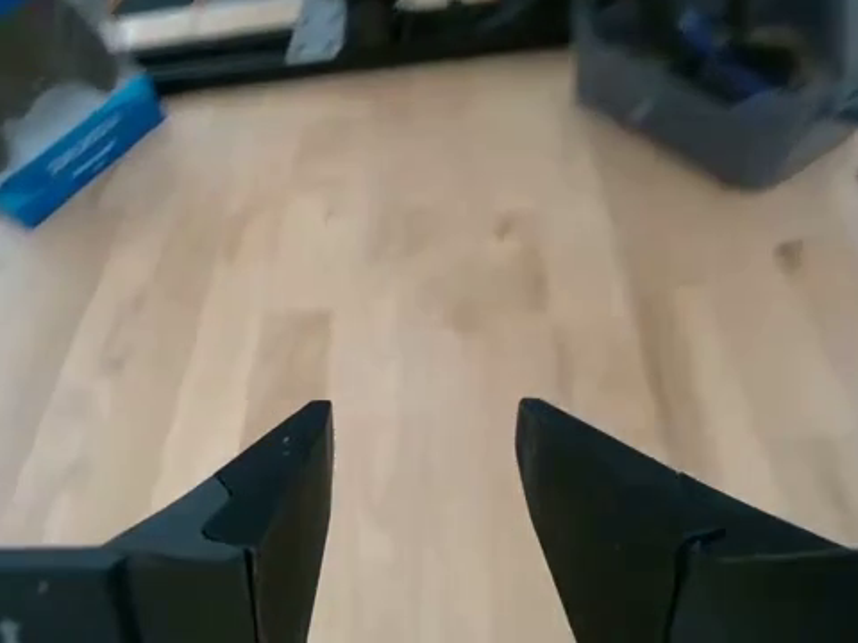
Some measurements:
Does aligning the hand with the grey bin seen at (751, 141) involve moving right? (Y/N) Y.
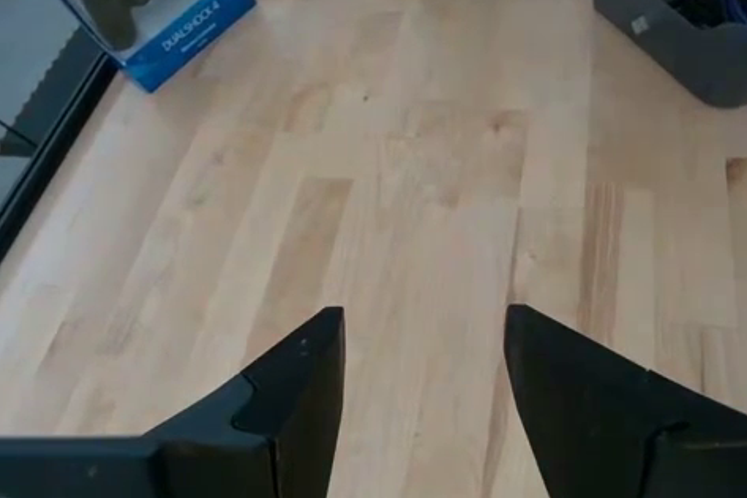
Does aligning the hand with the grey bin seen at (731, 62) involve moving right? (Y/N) Y.
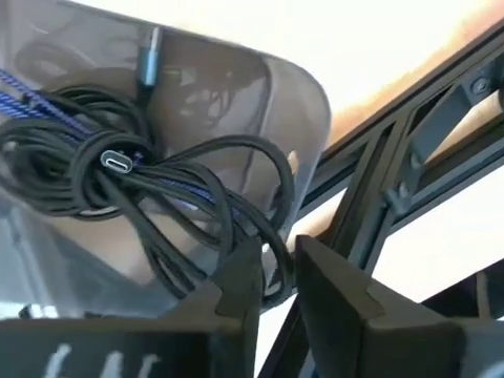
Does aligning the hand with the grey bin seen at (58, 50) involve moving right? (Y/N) N.
